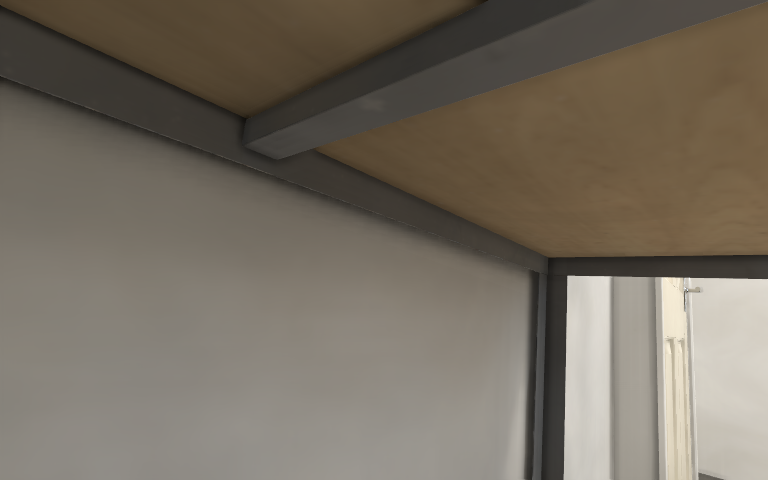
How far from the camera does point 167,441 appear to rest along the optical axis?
0.250 metres

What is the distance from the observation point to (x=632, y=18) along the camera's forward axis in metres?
0.131

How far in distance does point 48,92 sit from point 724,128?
0.375 meters

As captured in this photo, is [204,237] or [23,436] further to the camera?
[204,237]

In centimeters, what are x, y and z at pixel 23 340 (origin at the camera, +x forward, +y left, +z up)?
(20.2, 18.7, -5.2)

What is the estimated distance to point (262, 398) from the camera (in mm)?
301

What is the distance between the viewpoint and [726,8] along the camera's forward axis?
12.3 cm

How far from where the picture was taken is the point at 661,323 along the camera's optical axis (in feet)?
3.411

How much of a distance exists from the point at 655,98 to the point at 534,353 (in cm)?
57.7

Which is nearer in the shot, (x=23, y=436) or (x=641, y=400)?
(x=23, y=436)

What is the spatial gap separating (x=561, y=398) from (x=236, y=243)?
617 millimetres

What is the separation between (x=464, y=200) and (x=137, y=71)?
0.308 metres

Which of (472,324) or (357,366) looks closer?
(357,366)

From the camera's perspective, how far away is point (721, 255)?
1.839ft

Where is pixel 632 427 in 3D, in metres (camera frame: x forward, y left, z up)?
(1.059, -0.674, -0.509)

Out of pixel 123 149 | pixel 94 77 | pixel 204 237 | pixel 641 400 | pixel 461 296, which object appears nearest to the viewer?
pixel 94 77

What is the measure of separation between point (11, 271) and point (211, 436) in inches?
6.17

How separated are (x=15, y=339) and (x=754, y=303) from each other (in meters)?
2.788

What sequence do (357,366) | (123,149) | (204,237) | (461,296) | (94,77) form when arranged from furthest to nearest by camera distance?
1. (461,296)
2. (357,366)
3. (204,237)
4. (123,149)
5. (94,77)

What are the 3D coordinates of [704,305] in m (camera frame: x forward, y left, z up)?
(2.142, -1.760, -0.360)

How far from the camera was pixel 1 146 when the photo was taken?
19.9cm

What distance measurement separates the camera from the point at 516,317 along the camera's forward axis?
0.648m

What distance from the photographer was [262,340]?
30.3 centimetres
